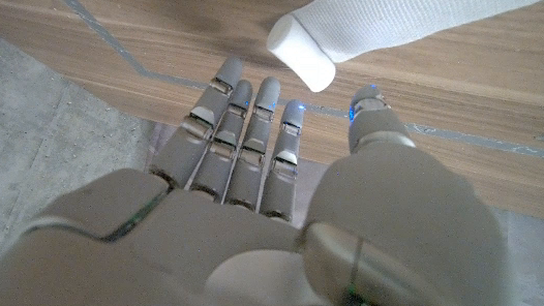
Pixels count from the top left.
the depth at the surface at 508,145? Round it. about 24 cm
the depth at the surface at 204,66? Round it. about 23 cm
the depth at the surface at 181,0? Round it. about 16 cm
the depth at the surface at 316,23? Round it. about 15 cm
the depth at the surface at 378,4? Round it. about 13 cm
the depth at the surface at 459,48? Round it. about 14 cm
